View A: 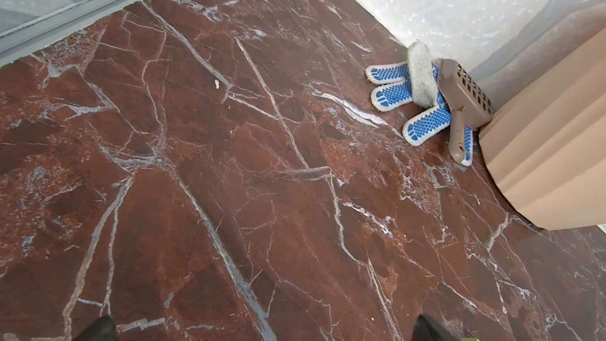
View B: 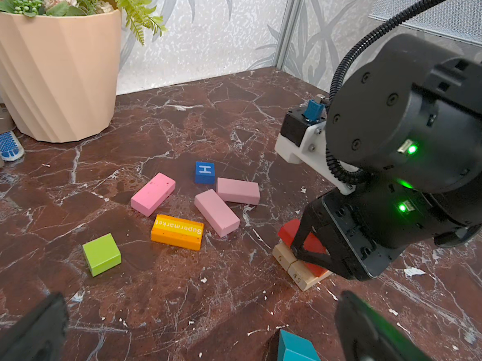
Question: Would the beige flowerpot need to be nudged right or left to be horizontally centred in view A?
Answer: Left.

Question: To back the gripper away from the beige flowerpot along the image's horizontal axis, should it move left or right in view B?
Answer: Right.

